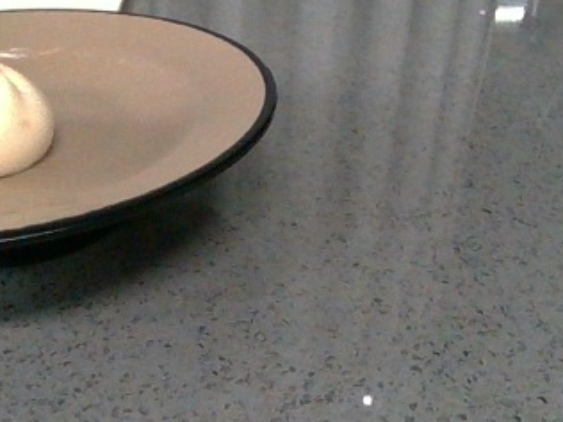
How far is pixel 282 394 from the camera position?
20.5 cm

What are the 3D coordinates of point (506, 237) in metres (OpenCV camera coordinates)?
(0.088, 0.011, 0.291)

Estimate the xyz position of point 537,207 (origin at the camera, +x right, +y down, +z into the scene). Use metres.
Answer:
(0.108, -0.001, 0.314)

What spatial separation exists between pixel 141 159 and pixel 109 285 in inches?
2.77

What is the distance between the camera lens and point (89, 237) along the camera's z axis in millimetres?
266

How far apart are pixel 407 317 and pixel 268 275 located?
1.97 inches

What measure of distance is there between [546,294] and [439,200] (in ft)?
0.224

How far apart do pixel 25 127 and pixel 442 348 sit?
0.172 metres

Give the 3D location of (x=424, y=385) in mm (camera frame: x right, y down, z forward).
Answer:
(42, 51, 214)

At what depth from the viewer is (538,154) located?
36.2 centimetres

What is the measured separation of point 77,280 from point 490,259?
15.3 cm

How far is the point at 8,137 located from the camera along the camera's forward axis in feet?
0.861

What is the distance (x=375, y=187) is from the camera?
318 millimetres

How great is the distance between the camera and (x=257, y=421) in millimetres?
196

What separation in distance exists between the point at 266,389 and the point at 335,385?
0.021 metres

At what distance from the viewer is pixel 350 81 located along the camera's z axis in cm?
43.3

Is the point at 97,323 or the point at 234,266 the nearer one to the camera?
the point at 97,323

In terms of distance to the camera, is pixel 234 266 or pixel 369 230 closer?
pixel 234 266

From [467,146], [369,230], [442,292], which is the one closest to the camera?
[442,292]

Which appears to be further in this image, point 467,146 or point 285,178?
point 467,146

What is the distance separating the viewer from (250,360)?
21.6 centimetres

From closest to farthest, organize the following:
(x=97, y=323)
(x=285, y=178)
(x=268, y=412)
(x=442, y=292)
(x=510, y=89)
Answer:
(x=268, y=412) → (x=97, y=323) → (x=442, y=292) → (x=285, y=178) → (x=510, y=89)

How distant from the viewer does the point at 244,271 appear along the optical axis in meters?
0.255
